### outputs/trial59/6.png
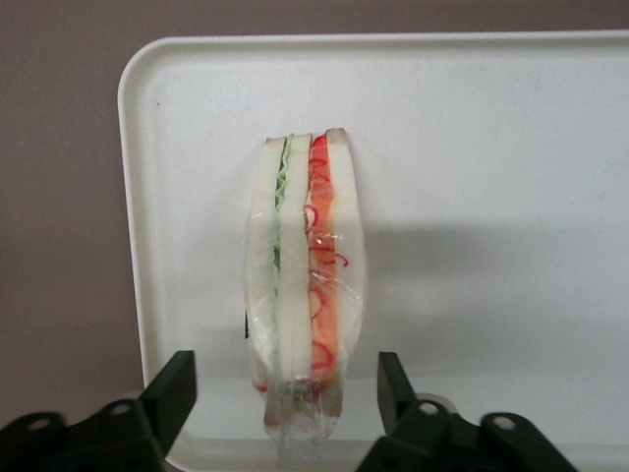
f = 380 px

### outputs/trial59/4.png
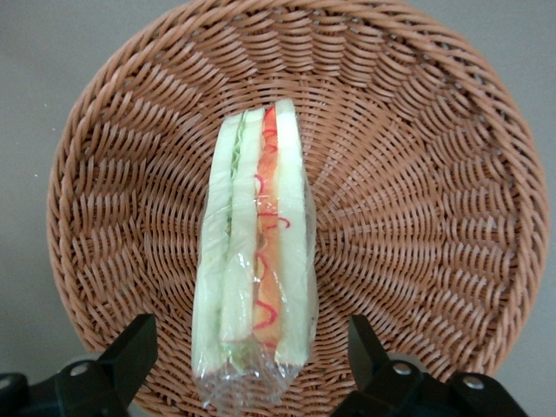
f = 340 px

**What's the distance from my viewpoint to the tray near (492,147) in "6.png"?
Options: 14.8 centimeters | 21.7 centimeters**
21.7 centimeters

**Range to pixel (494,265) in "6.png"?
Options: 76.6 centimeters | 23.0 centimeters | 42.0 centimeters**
23.0 centimeters

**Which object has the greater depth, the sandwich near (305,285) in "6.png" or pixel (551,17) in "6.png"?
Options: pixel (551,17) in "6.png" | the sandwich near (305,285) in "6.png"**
pixel (551,17) in "6.png"

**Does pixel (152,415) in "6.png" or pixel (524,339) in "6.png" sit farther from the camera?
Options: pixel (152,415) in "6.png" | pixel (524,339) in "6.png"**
pixel (524,339) in "6.png"

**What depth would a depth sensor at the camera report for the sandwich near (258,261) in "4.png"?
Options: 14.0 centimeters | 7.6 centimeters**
14.0 centimeters

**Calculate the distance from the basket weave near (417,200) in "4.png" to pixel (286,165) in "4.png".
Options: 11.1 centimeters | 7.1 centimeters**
11.1 centimeters

